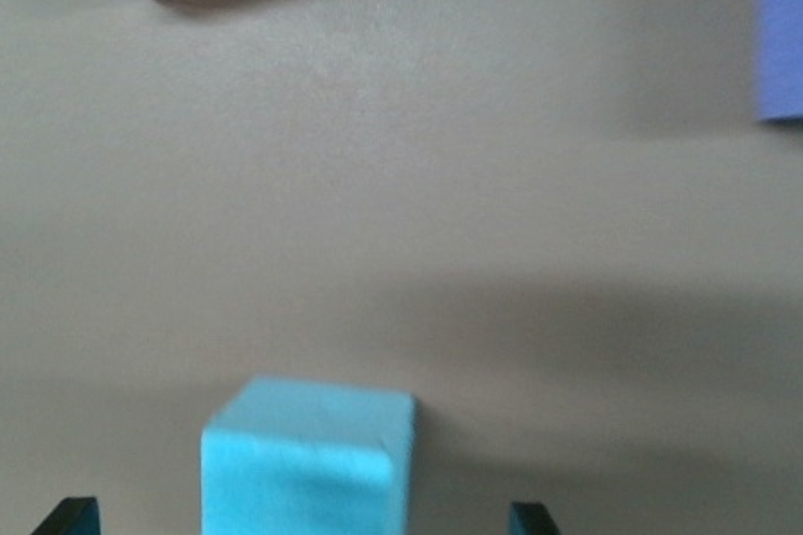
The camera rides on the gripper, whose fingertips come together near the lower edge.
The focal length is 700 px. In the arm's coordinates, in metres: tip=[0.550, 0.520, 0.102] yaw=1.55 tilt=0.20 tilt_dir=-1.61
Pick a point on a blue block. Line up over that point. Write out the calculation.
Blue block: at (304, 507)
Spot straight below the gripper: (357, 432)
Offset right in the image ≈ -0.015 m
Offset up in the image ≈ -0.020 m
Image right, in the arm's axes = (cos(yaw), sin(yaw)) = (cos(1.55), sin(1.55)) = (0.021, 1.000)
Image up, in the arm's axes = (-sin(yaw), cos(yaw)) = (-1.000, 0.021)
Move = offset right × image right + offset up × image up = -0.015 × (0.021, 1.000) + (-0.020) × (-1.000, 0.021) = (0.020, -0.015) m
New position = tip + move = (0.550, 0.520) + (0.020, -0.015) = (0.570, 0.505) m
Distance to move = √(0.020² + (-0.015)²) = 0.025 m
Lined up already (within 0.02 m)? 0.025 ≥ 0.02, so no
